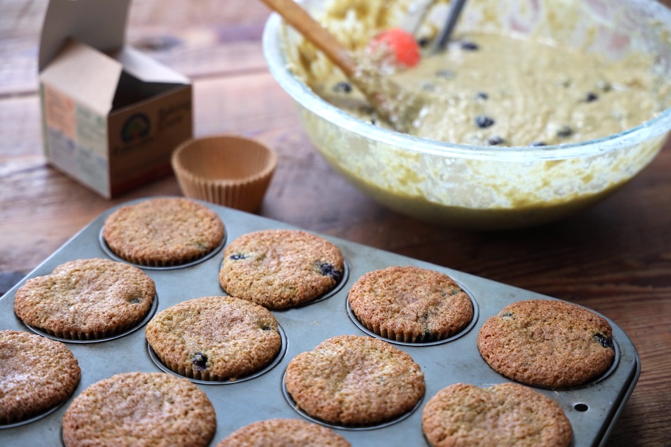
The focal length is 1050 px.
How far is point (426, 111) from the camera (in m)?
0.693
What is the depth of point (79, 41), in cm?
71.5
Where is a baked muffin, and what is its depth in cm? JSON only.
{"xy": [86, 299], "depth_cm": 55.5}
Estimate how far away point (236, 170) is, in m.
0.734
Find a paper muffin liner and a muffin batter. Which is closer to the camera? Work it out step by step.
Paper muffin liner: pixel (198, 372), depth ≈ 52.1 cm
Muffin batter: pixel (516, 93), depth ≈ 72.1 cm
Depths: 52.1 < 72.1
Answer: paper muffin liner
